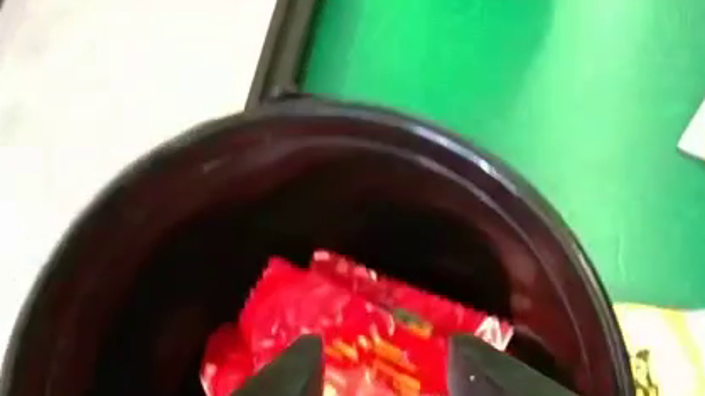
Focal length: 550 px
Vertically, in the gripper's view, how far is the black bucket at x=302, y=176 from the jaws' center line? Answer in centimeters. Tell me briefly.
2.5 centimetres up in the tool frame.
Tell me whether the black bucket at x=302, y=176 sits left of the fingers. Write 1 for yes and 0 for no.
1
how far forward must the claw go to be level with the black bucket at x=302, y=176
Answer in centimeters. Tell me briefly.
6.6 centimetres ahead.
